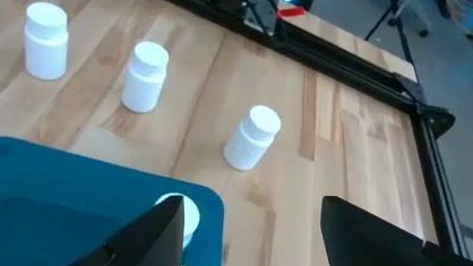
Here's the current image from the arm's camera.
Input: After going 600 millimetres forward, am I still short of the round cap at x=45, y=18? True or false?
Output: False
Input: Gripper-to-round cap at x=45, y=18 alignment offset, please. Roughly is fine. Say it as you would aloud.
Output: Left by one hundred eighty-four millimetres; up by fifty-three millimetres
